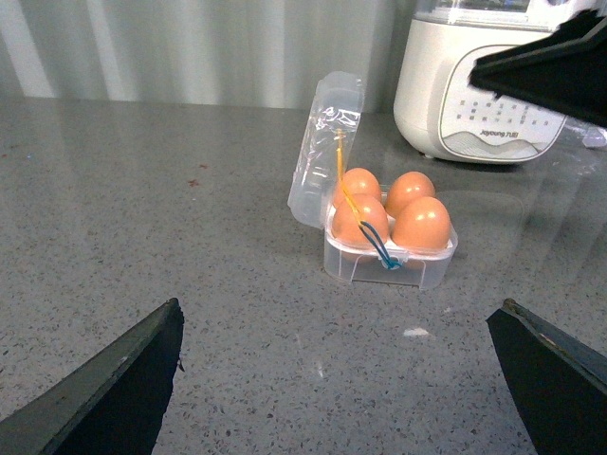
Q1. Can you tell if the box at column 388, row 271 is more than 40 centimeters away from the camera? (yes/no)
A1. no

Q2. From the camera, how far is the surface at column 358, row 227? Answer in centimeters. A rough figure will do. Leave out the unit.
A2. 26

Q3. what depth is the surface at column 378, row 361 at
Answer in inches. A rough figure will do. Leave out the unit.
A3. 9

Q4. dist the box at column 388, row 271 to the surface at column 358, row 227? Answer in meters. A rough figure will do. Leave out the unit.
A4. 0.04

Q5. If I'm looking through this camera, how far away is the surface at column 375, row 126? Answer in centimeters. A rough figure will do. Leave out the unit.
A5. 66

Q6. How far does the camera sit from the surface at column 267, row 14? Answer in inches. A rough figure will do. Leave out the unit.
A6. 25

